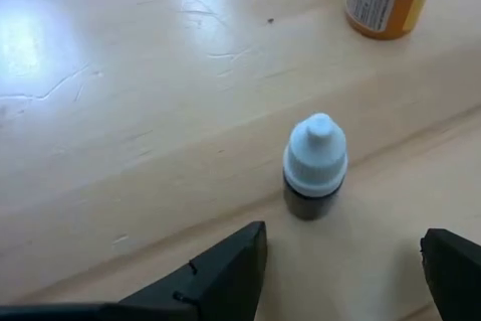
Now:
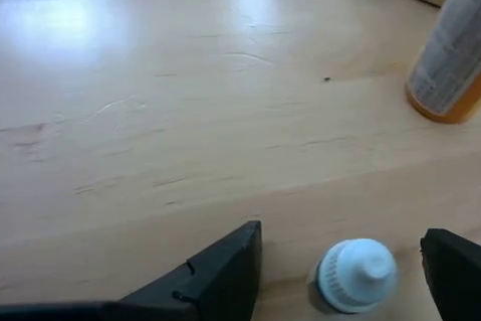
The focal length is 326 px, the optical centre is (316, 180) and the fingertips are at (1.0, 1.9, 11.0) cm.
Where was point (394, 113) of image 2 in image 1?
[337, 39]
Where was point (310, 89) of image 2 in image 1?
[256, 32]
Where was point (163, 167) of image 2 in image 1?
[129, 124]
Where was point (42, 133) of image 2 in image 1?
[6, 115]
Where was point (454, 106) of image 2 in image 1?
[390, 17]
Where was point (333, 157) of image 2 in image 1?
[287, 88]
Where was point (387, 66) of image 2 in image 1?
out of view
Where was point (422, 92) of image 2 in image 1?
[359, 11]
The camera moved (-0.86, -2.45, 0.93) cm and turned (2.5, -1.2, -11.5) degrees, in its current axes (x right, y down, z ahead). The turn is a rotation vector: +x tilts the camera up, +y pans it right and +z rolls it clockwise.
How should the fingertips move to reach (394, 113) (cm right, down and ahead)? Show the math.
Match in image 1: (337, 39)
Lens distortion: small
Corrected for the turn = (337, 39) rotated by (-2.5, 1.2, 11.5) degrees = (369, 63)
Parallax in y = 63 - 113 = -50 px
Pixels from centre = 63 - 180 = -117 px
Depth = (focal length × move down - pixels from centre × move ahead) / parallax = (326 × (-2.45) - (-117) × 0.93) / (-50) = (-798.7 - (-108.81)) / (-50) = -689.89 / (-50) = 13.8 cm
Right of the camera = (x - centre x) × depth / focal length = (394 - 316) × 13.8 / 326 = 3.3 cm
Down from the camera = (y - centre y) × depth / focal length = (113 - 180) × 13.8 / 326 = -2.8 cm
Offset = (right, down, depth) - fingertips = (3.3, -2.8, 13.8) - (1.0, 1.9, 11.0) = (2.3, -4.7, 2.8) cm
Between the fingers? no
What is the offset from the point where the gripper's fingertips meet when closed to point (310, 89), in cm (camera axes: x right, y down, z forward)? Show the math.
Match in image 1: (256, 32)
Lens distortion: small
Corrected for the turn = (256, 32) rotated by (-2.5, 1.2, 11.5) degrees = (293, 41)
Parallax in y = 41 - 89 = -48 px
Pixels from centre = 41 - 180 = -139 px
Depth = (focal length × move down - pixels from centre × move ahead) / parallax = (326 × (-2.45) - (-139) × 0.93) / (-48) = (-798.7 - (-129.27)) / (-48) = -669.43 / (-48) = 13.9 cm
Right of the camera = (x - centre x) × depth / focal length = (310 - 316) × 13.9 / 326 = -0.3 cm
Down from the camera = (y - centre y) × depth / focal length = (89 - 180) × 13.9 / 326 = -3.9 cm
Offset = (right, down, depth) - fingertips = (-0.3, -3.9, 13.9) - (1.0, 1.9, 11.0) = (-1.3, -5.8, 2.9) cm
Between the fingers? no
